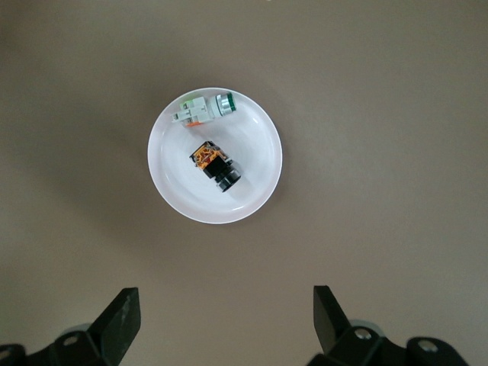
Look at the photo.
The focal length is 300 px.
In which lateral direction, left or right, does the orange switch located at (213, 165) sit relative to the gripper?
left
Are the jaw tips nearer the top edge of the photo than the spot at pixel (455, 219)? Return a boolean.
false
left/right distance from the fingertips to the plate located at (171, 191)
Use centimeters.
9.3 cm left
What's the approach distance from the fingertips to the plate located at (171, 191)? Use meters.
0.266 m
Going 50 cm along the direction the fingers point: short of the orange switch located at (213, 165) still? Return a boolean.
false
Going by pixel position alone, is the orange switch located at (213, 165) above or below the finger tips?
above
